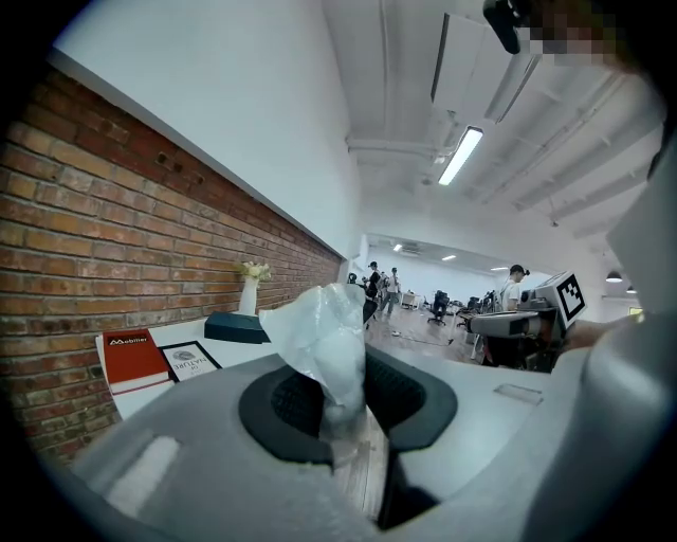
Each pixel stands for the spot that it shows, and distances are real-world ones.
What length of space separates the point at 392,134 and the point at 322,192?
1.653m

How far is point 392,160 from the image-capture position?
2.362 m

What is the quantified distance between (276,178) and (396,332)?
357.2 cm

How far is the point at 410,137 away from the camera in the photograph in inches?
73.57

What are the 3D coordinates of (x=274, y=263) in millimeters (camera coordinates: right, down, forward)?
(-510, -42, 1192)

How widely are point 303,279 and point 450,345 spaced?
3308mm

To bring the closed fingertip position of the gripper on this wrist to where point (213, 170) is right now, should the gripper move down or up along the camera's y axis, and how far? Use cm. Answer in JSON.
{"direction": "up", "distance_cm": 49.7}

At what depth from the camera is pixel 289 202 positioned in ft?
3.238

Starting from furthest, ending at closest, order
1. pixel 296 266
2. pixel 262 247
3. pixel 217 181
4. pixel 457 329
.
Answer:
pixel 457 329
pixel 296 266
pixel 262 247
pixel 217 181

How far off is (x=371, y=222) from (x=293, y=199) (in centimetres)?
258.5

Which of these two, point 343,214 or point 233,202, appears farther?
point 343,214

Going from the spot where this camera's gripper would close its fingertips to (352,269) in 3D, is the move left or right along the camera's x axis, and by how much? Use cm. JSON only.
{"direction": "right", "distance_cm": 29.6}

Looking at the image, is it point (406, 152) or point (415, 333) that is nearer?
point (406, 152)

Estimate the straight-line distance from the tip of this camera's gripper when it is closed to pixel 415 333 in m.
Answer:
4.030

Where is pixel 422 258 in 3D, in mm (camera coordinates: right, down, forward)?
(3019, -353, 5457)

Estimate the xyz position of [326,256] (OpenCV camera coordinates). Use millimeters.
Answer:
(-206, -178, 2397)

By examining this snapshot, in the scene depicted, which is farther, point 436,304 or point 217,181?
point 436,304

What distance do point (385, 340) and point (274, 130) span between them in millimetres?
3294

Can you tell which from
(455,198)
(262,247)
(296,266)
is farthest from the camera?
(455,198)

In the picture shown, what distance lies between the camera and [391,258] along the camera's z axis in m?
5.691

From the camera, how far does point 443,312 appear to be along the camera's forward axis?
4.700m

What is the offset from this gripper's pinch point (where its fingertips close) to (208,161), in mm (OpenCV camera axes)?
(-516, -469, 336)

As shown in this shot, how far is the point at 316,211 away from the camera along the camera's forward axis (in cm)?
142.6

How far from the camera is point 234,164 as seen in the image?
0.523 meters

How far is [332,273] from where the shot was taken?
2.979 m

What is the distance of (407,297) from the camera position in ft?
18.884

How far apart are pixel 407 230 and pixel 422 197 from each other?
869mm
